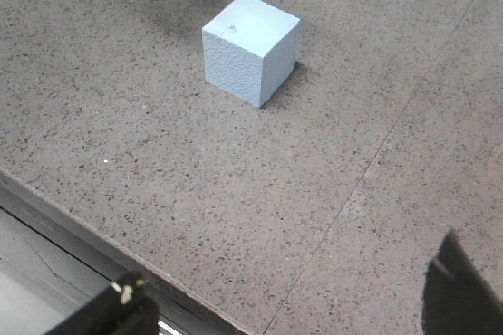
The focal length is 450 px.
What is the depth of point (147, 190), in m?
0.34
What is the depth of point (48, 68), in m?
0.41
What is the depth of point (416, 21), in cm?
49.8
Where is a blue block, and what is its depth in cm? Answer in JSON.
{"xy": [249, 41], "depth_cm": 36.2}
